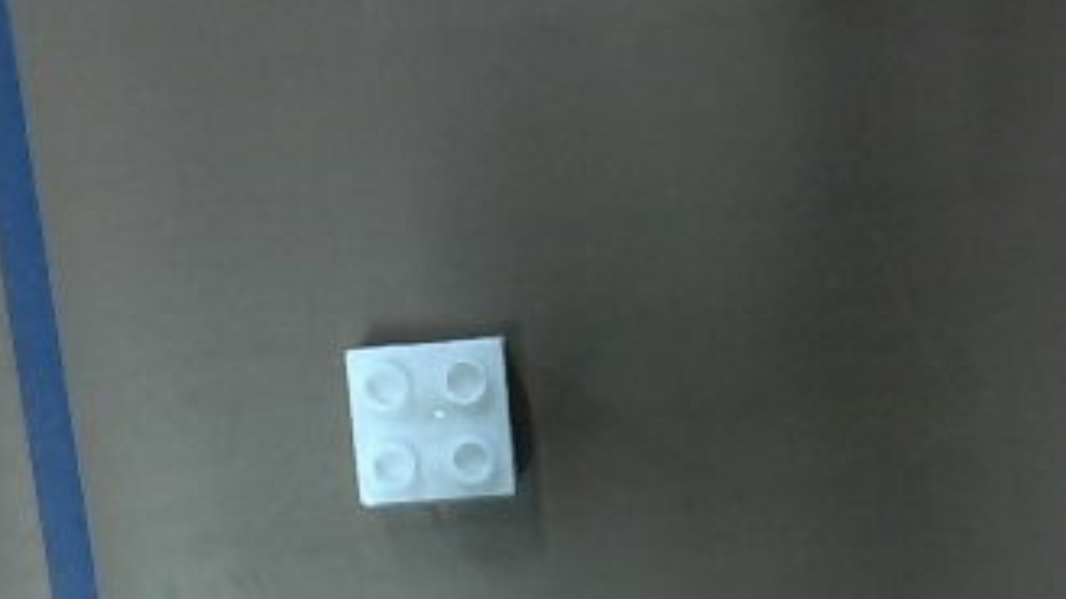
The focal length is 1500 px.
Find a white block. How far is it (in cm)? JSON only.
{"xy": [429, 412], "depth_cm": 29.7}
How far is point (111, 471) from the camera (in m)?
0.304
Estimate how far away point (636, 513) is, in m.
0.303
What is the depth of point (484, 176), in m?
0.294
